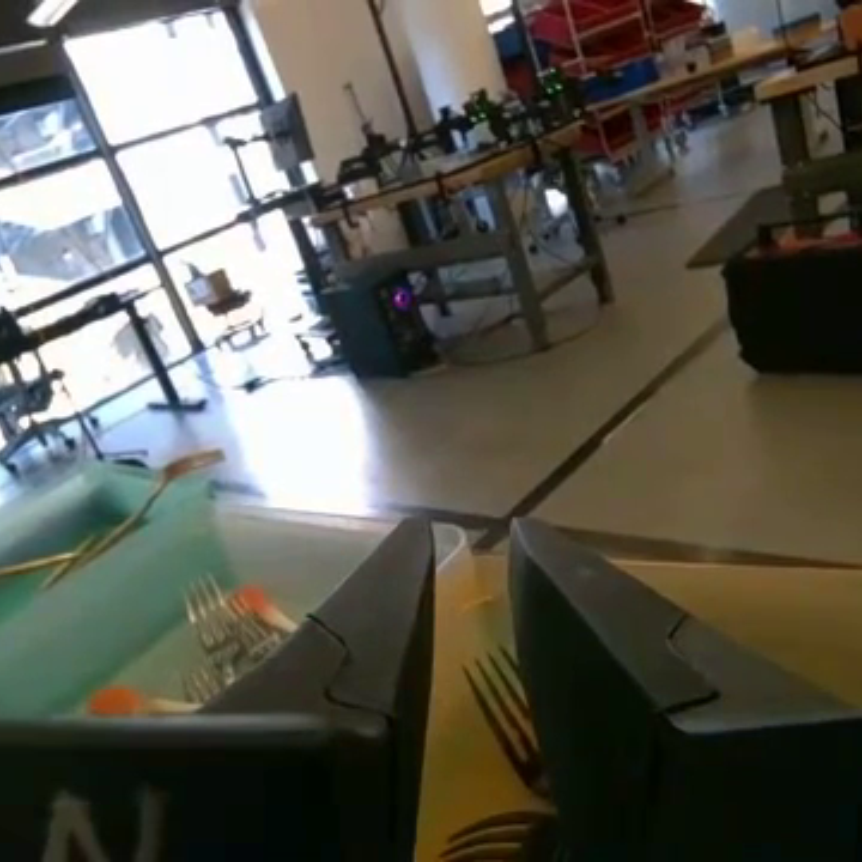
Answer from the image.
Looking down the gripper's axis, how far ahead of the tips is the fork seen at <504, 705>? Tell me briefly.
16.0 cm along the approach axis.
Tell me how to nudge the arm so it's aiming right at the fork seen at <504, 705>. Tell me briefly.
2.6 cm right and 16.0 cm down should do it.
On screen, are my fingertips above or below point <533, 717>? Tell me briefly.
In the shot, the fingertips are above point <533, 717>.
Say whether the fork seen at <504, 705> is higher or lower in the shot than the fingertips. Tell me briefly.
The fork seen at <504, 705> is lower in the shot.
